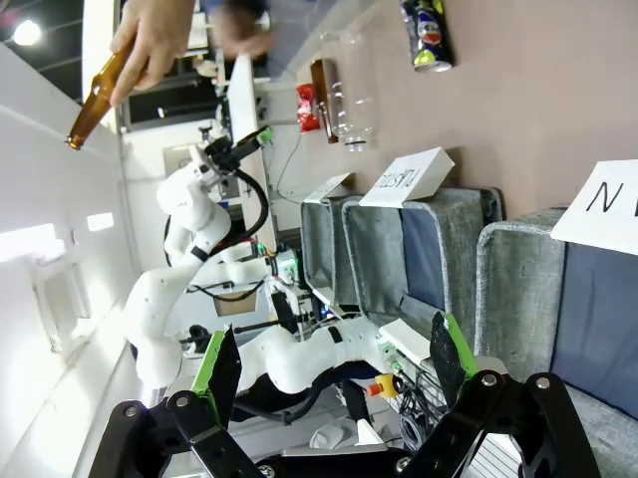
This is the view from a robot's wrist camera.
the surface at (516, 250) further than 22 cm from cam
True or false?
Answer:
True
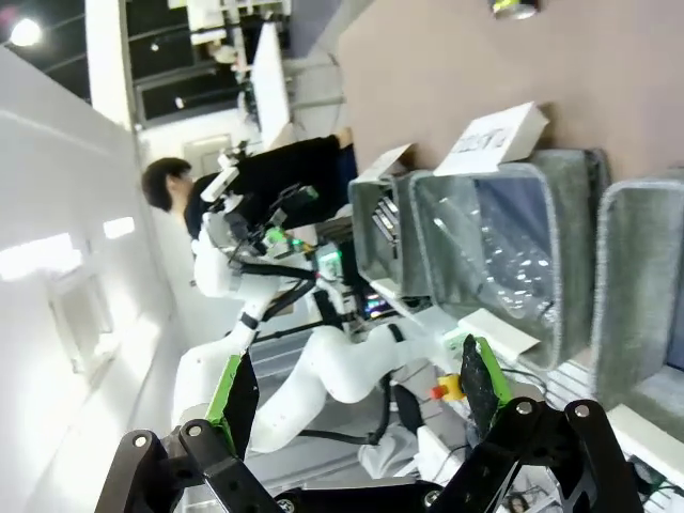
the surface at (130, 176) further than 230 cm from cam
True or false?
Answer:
True
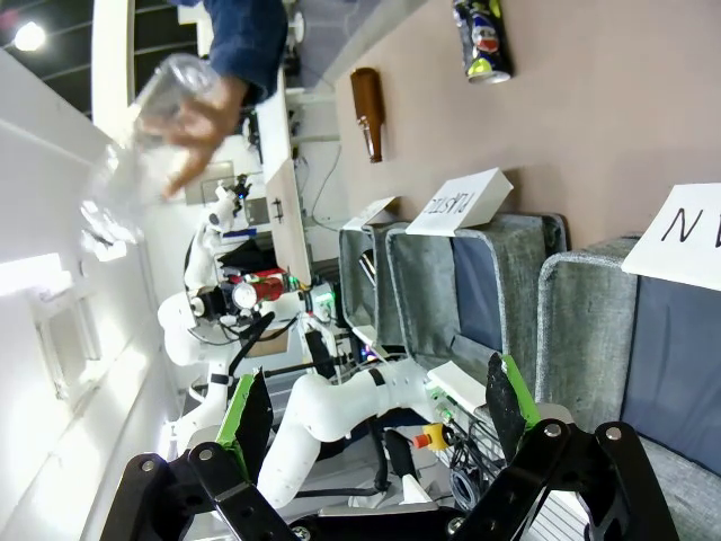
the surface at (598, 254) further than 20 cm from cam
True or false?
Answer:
True
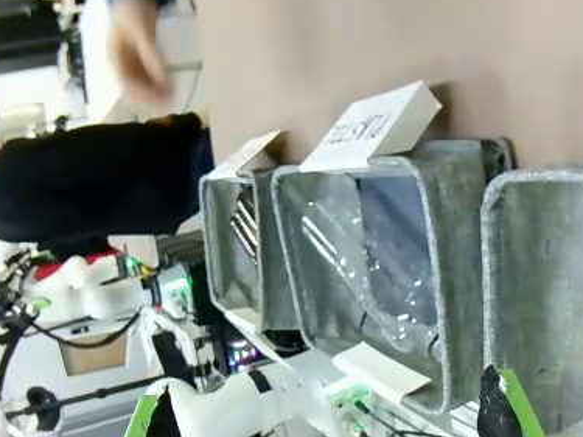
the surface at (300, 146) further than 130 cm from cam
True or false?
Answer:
False
